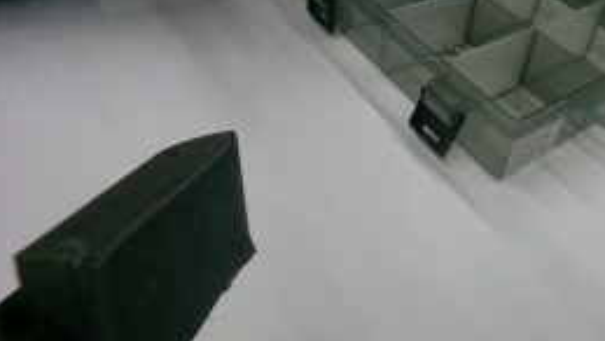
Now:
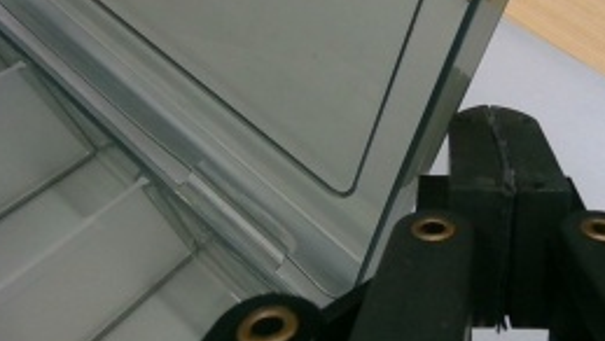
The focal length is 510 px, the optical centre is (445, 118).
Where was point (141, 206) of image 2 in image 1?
[596, 13]
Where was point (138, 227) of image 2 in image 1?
[590, 23]
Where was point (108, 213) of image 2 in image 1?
[592, 9]
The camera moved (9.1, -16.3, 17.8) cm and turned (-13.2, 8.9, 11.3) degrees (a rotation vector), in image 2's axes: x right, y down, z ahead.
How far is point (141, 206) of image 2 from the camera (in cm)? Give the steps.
Match in image 1: (596, 13)
Lens distortion: small
Corrected for the turn = (596, 13) rotated by (13.2, -8.9, -11.3) degrees = (486, -134)
Shift in x = 486 − 141 = 345 px
Pixels from centre = 486 − 445 = 41 px
Depth = (focal length × move right − pixels from centre × move ahead) ÷ shift = (510 × 9.1 − 41 × 17.8) ÷ 345 = (4641 − 729.8) ÷ 345 = 3911.2 ÷ 345 = 11.3 cm
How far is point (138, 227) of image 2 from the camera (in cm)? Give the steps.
Match in image 1: (590, 23)
Lens distortion: small
Corrected for the turn = (590, 23) rotated by (13.2, -8.9, -11.3) degrees = (481, -122)
Shift in y = -122 − 227 = -349 px
Pixels from centre = -122 − 118 = -240 px
Depth = (focal length × move down − pixels from centre × move ahead) ÷ shift = (510 × (-16.3) − (-240) × 17.8) ÷ (-349) = (-8313 − (-4272)) ÷ (-349) = -4041 ÷ (-349) = 11.6 cm
